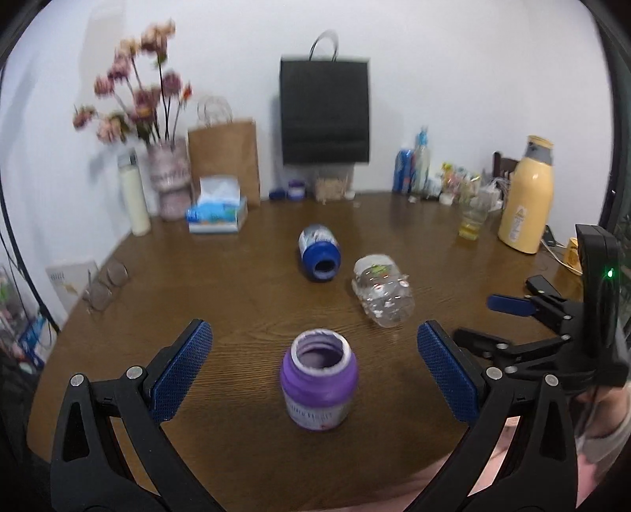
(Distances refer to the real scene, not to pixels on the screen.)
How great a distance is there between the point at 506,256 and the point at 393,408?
0.497 m

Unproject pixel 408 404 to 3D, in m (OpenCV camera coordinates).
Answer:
(0.099, 0.160, 0.202)

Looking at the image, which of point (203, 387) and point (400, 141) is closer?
point (203, 387)

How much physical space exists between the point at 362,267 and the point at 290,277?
0.131 metres

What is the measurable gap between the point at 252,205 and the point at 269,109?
12.24 inches

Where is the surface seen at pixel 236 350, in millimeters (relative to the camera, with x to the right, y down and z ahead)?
(-93, 121, 267)

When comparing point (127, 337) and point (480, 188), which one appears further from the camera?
point (480, 188)

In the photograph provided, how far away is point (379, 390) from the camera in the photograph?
0.222 m

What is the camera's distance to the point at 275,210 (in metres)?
0.678

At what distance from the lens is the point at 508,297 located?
7.56 inches

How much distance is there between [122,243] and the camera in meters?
0.506

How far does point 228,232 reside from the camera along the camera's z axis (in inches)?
21.69

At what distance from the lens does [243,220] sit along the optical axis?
1.927 feet

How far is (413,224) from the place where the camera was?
23.91 inches

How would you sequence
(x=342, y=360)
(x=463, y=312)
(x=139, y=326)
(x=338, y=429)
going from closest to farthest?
1. (x=342, y=360)
2. (x=338, y=429)
3. (x=139, y=326)
4. (x=463, y=312)

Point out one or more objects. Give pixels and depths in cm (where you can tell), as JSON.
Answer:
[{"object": "yellow thermos", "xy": [527, 196]}, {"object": "clear plastic cup", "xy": [381, 290]}, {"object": "purple jar", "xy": [318, 382], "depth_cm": 14.9}, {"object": "blue jar", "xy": [318, 253], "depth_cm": 36.9}, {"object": "brown table", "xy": [236, 284], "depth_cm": 38.3}, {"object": "tissue box", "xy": [218, 208], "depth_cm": 53.7}]

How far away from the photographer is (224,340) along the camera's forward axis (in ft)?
0.918

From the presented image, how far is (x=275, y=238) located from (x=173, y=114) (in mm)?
502
